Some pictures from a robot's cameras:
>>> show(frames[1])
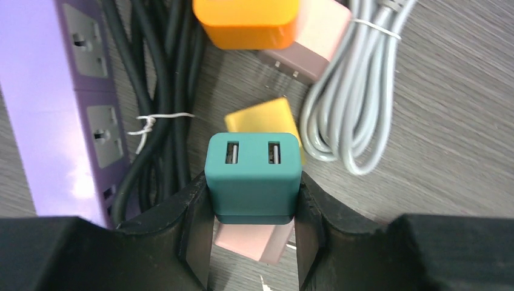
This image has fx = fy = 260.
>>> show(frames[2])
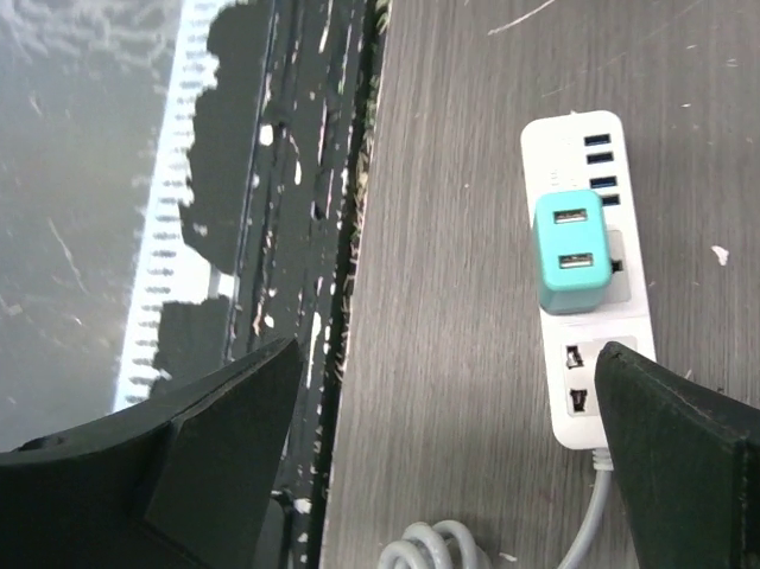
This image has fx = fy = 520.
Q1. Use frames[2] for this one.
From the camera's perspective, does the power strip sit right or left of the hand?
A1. right

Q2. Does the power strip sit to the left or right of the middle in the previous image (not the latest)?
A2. left

